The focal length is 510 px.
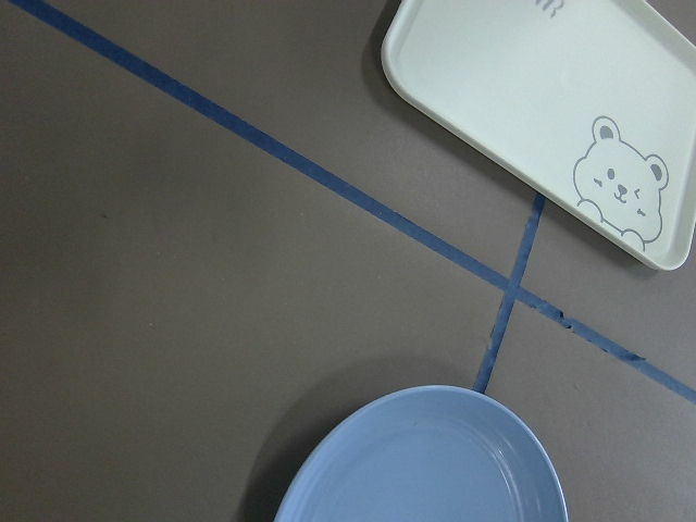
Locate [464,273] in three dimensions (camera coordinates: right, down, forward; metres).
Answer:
(0.080, 0.007, 0.347)

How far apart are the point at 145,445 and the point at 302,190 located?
165mm

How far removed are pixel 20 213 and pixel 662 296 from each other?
460mm

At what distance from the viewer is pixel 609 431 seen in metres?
0.381

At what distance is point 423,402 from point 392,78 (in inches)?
8.21

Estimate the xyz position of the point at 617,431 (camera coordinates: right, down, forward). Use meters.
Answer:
(0.204, 0.127, 0.384)

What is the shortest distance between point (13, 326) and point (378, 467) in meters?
0.209

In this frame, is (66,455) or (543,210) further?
(543,210)

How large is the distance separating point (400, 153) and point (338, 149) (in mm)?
44

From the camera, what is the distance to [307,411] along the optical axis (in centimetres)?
29.3

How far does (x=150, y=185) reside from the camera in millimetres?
275

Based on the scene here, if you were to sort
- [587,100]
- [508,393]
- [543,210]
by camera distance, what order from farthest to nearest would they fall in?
1. [587,100]
2. [543,210]
3. [508,393]

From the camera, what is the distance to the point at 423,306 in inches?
13.08

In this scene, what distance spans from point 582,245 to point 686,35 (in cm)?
25.7

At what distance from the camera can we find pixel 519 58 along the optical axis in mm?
383

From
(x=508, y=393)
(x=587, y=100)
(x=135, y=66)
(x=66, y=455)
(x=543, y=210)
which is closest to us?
(x=66, y=455)

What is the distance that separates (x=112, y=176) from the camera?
269 mm

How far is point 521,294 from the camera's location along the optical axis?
0.364 metres

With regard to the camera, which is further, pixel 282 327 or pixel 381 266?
pixel 381 266

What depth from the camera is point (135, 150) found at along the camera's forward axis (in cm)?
27.5

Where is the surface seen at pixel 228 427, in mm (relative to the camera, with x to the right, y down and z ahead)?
(-65, 90, 276)

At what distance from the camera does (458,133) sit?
35.1 centimetres

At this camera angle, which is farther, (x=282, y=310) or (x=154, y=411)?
(x=282, y=310)
